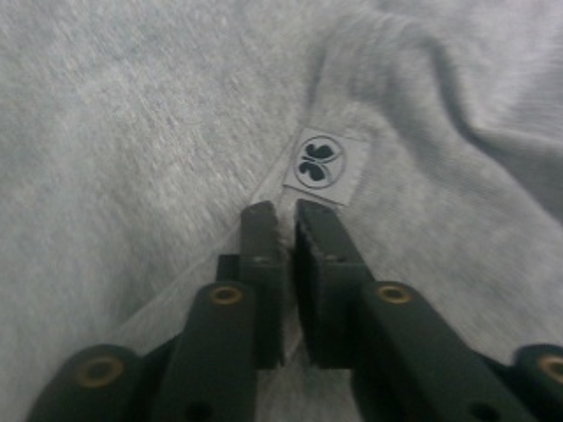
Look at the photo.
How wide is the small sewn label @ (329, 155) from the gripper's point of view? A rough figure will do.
2 cm
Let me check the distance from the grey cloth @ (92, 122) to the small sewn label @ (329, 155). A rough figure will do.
8 cm
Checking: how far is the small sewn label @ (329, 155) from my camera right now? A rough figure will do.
12 cm
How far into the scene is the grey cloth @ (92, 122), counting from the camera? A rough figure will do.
14 cm
